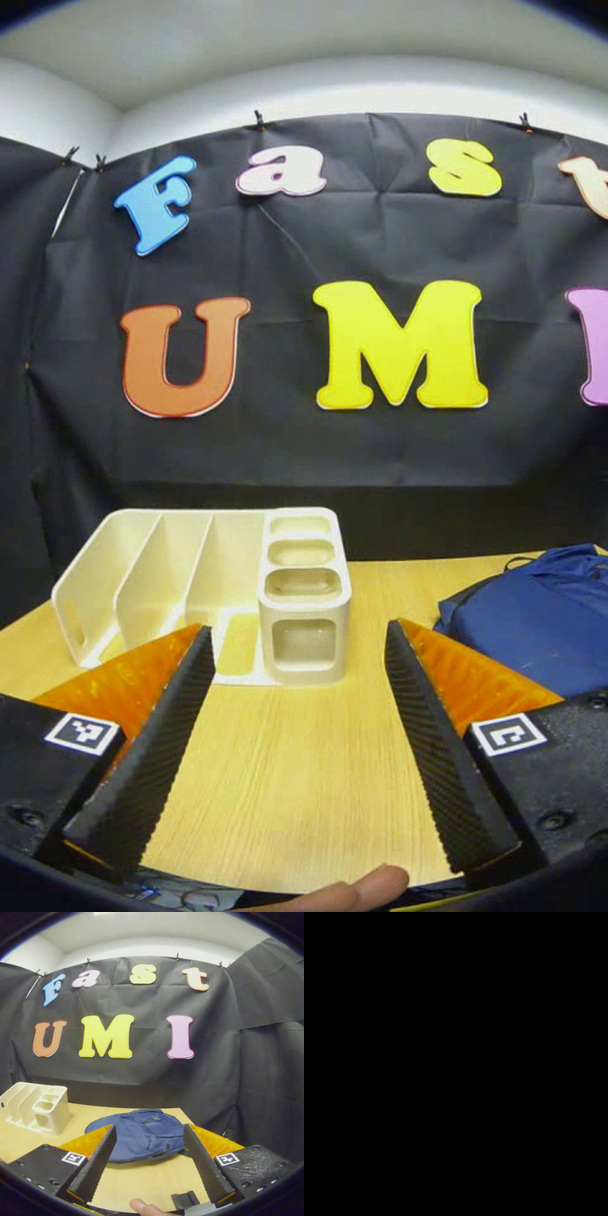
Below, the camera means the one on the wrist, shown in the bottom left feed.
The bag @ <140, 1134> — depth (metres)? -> It's 0.370 m away.
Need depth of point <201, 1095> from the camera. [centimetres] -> Roughly 82.8 cm.
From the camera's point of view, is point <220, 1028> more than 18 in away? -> yes
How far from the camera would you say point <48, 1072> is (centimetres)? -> I'd say 77.3 cm.
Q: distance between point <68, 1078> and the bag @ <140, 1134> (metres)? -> Somewhere around 0.679 m.
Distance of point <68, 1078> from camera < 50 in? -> yes
